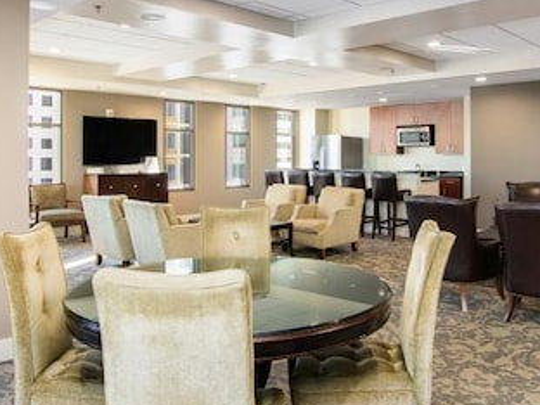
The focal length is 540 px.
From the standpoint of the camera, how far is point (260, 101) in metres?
10.9

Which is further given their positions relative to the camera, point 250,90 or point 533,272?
point 250,90

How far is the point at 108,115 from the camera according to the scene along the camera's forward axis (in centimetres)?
974

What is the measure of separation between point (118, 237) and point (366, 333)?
15.1 ft

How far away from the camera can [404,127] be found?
11385 millimetres

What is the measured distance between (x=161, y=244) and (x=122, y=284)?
13.1 ft

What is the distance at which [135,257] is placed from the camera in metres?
6.12

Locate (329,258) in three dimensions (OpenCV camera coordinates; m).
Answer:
(0.77, 0.71, 6.97)

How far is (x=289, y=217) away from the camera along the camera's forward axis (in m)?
7.49

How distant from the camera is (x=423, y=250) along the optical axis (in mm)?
2300

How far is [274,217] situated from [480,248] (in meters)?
3.23

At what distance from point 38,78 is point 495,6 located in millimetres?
6049

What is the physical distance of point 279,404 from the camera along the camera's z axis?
6.47 feet

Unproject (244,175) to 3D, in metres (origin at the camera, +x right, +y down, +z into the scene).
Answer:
(-0.55, -0.62, 12.21)

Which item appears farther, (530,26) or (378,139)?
(378,139)

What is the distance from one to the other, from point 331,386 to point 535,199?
5.21 metres

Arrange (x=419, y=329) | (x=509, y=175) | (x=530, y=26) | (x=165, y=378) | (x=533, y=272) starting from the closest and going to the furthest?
(x=165, y=378) → (x=419, y=329) → (x=533, y=272) → (x=530, y=26) → (x=509, y=175)

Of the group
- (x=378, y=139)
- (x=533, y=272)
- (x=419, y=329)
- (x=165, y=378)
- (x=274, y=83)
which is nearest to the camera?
(x=165, y=378)

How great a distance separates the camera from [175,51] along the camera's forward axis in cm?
688

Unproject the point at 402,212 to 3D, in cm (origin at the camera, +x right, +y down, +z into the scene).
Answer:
(228, 15, 925)

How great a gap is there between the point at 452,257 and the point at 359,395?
2.75 metres

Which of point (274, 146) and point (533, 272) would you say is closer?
point (533, 272)

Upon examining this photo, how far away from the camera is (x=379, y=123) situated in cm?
1191
